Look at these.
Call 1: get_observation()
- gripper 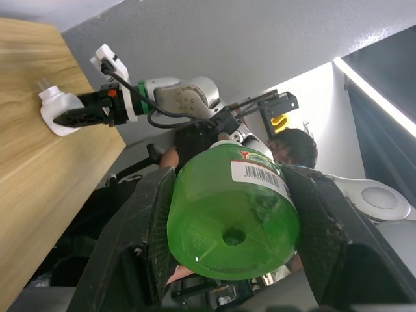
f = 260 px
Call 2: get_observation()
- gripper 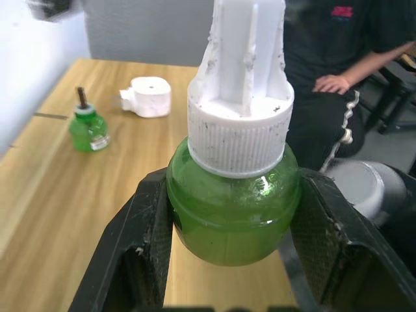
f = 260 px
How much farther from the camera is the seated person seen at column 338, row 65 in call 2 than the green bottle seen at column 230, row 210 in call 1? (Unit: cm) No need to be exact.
82 cm.
